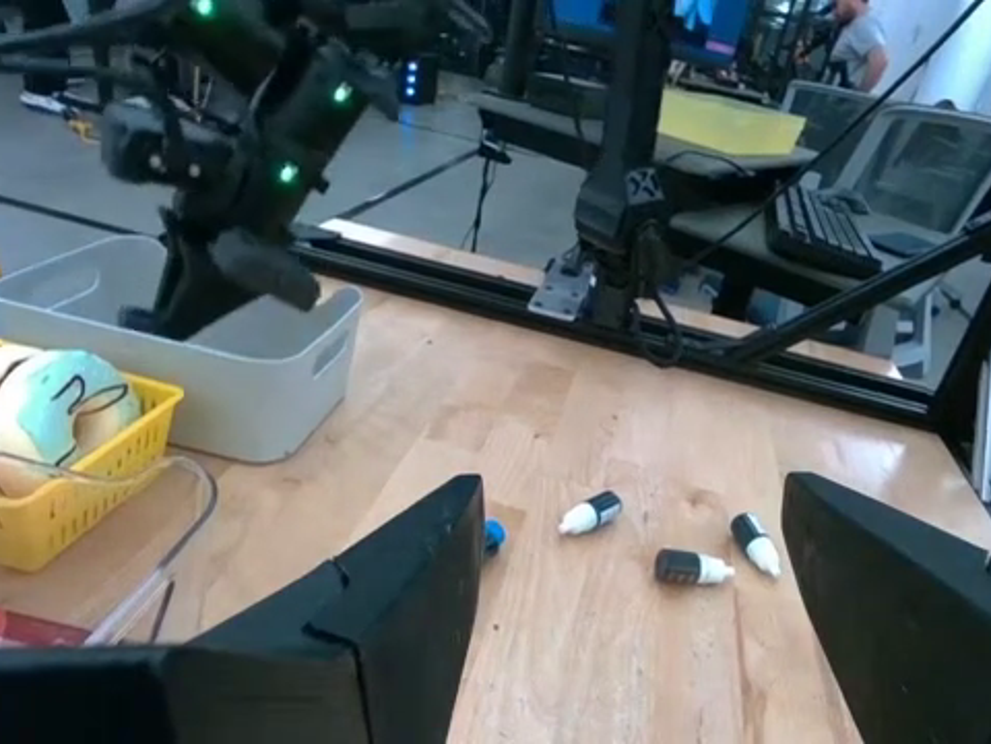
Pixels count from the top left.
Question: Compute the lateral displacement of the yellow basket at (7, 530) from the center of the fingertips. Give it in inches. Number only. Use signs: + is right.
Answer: -10.8

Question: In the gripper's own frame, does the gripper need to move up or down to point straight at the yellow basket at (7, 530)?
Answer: down

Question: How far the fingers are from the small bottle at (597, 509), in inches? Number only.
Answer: 13.5

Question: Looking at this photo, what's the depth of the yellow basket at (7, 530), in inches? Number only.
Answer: 12.2

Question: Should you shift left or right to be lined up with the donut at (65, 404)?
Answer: left

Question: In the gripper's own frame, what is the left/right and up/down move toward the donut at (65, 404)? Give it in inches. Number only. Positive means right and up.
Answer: -10.3, -2.7

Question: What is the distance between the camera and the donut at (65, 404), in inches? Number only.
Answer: 13.0

